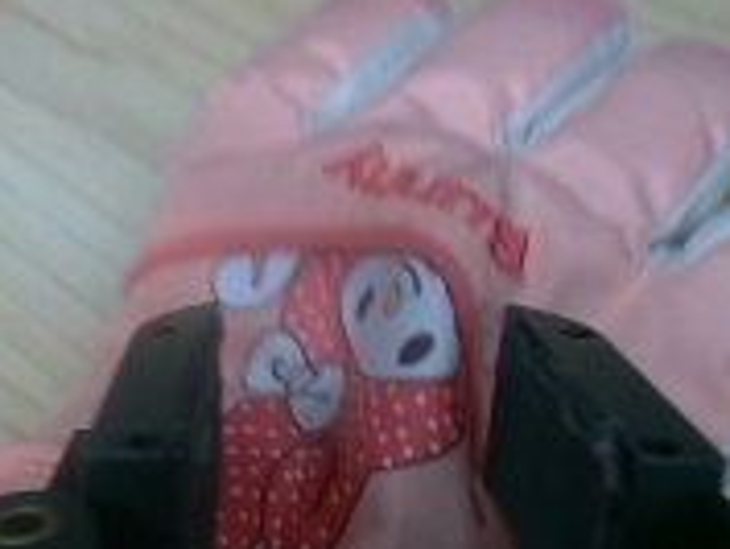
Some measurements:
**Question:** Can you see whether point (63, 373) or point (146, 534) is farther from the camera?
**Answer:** Point (63, 373), by depth.

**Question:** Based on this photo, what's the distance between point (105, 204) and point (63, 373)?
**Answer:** Approximately 3.4 centimetres.

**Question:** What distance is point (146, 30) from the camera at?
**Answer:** Point (146, 30) sits about 18.4 centimetres away.

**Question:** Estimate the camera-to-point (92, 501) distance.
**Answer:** I'd estimate 7.0 centimetres.

